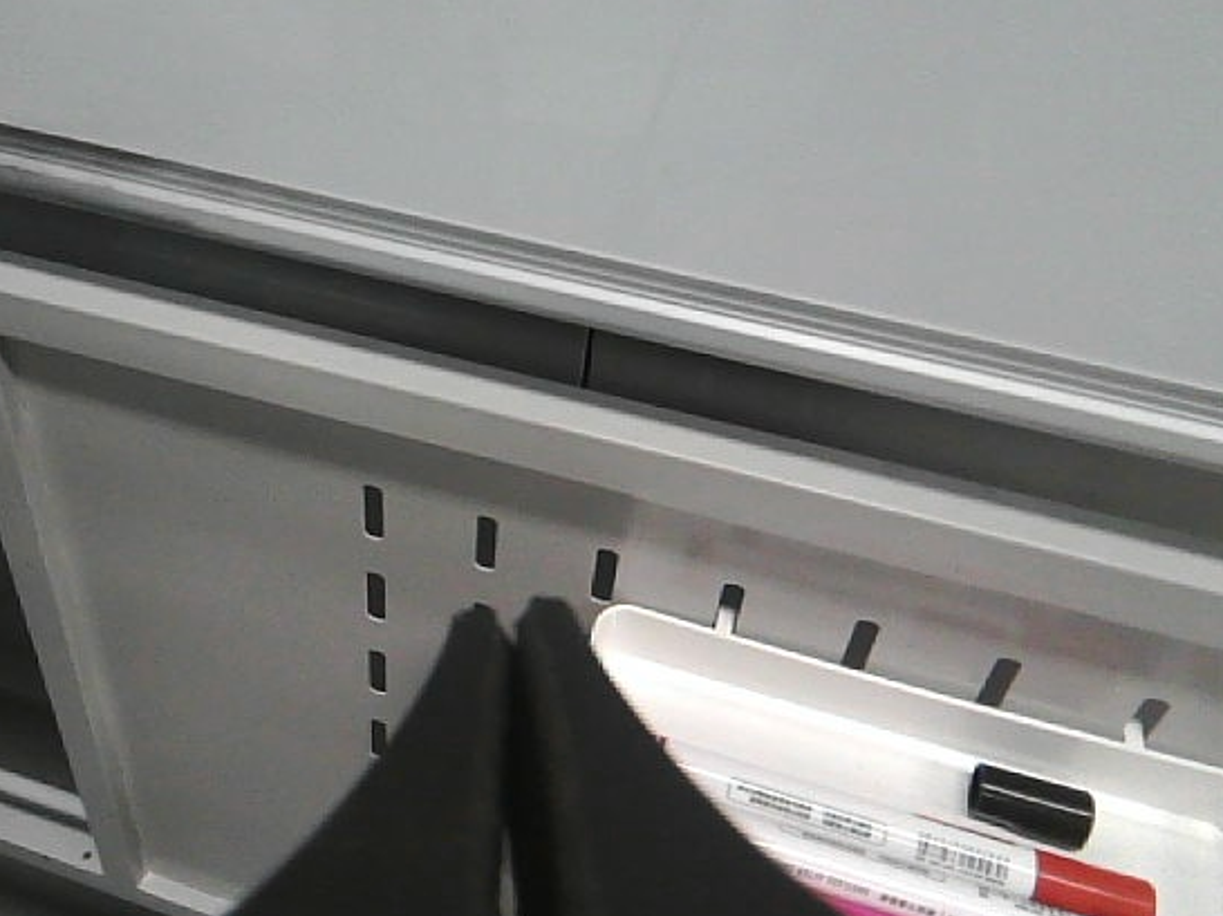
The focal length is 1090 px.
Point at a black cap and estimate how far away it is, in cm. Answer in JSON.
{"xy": [1053, 814], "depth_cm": 31.9}
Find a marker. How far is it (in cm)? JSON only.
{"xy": [919, 843], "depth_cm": 31.0}
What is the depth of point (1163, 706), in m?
0.32
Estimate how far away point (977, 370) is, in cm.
26.0
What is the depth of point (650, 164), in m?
0.26
